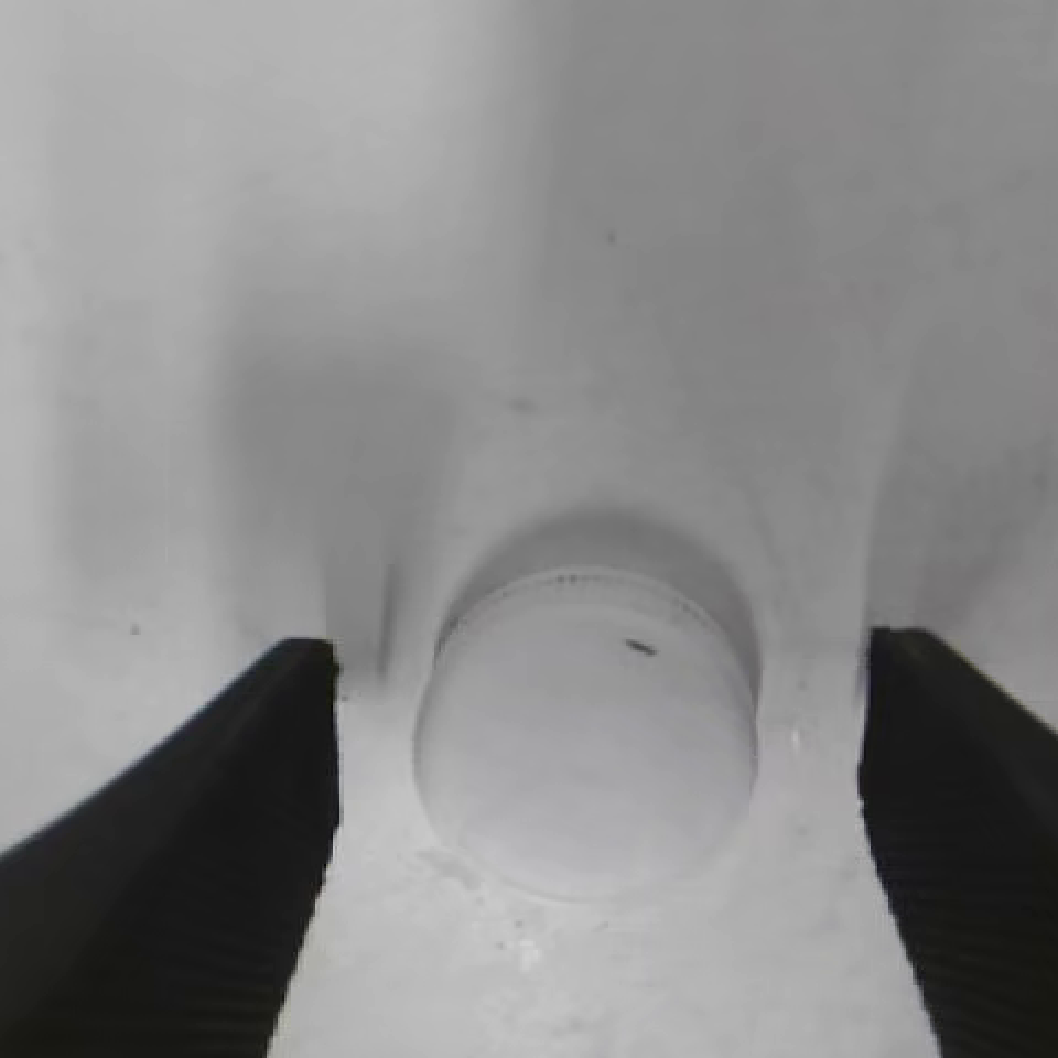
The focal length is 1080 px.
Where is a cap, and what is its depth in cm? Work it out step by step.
Pixel: (589, 735)
Edge pixels: (417, 733), (754, 733)
Apparent size = 754 − 417 = 337 px
Physical size ≈ 3.9 cm
Distance = focal length × physical size / apparent size = 1080 × 3.9 / 337 = 12.5 cm
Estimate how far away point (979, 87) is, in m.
0.099
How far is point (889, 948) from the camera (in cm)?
13.2
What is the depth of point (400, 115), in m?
0.103
